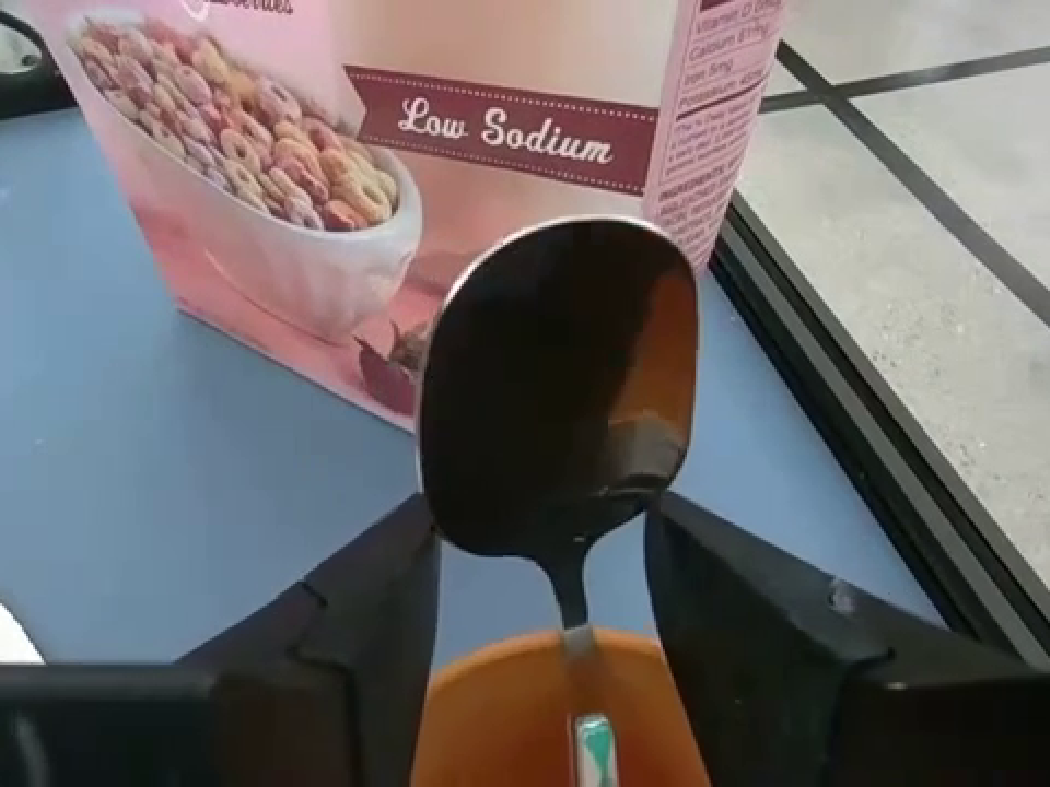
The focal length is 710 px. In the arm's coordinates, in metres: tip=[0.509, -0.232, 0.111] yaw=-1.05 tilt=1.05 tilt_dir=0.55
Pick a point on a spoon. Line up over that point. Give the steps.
Spoon: at (561, 405)
Going straight down, the gripper lands at: (535, 516)
Error right in the picture ≈ 0.004 m
Error up in the picture ≈ 0.011 m
Picture right, in the arm's axes = (cos(yaw), sin(yaw)) = (cos(-1.05), sin(-1.05)) = (0.498, -0.867)
Picture up, in the arm's axes = (-sin(yaw), cos(yaw)) = (0.867, 0.498)
Move = error right * picture right + error up * picture up = 0.004 * (0.498, -0.867) + 0.011 * (0.867, 0.498) = (0.012, 0.002) m
New position = tip + move = (0.509, -0.232) + (0.012, 0.002) = (0.521, -0.230) m
Distance to move = sqrt(0.012^2 + 0.002^2) = 0.012 m
Lined up before the move (within 0.02 m)? 0.012 < 0.02, so yes
